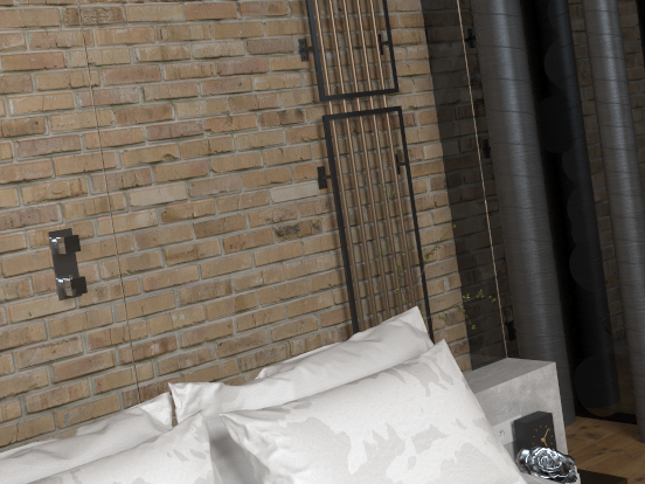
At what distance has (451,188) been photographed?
3.45 m

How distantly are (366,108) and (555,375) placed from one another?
109cm

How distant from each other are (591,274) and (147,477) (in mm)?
2714

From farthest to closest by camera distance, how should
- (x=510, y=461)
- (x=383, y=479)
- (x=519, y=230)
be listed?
(x=519, y=230) > (x=510, y=461) > (x=383, y=479)

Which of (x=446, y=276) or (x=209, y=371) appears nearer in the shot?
(x=209, y=371)

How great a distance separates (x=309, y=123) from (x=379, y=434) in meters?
1.03

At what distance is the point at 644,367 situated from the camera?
3.97 m

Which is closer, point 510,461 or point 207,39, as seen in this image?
point 510,461

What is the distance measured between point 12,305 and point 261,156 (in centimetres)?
84

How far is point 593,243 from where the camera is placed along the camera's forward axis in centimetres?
434

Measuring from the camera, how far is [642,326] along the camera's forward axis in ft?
12.9

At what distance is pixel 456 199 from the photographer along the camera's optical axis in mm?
3466

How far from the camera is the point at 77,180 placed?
2.61 meters

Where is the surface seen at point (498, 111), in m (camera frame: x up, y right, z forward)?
(0.54, 0.73, 4.26)

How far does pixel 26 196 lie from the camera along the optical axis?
253 cm

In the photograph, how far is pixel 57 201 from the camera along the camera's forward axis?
8.46 feet

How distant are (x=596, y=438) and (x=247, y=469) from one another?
214cm

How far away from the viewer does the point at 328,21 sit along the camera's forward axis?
3132 mm

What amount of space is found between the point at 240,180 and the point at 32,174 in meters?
0.61

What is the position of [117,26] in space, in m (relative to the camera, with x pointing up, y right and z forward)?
(0.56, -0.54, 2.68)

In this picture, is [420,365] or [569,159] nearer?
[420,365]

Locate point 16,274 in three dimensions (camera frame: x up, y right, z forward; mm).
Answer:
(-77, -737, 2510)

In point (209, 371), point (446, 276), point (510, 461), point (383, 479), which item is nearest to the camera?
point (383, 479)
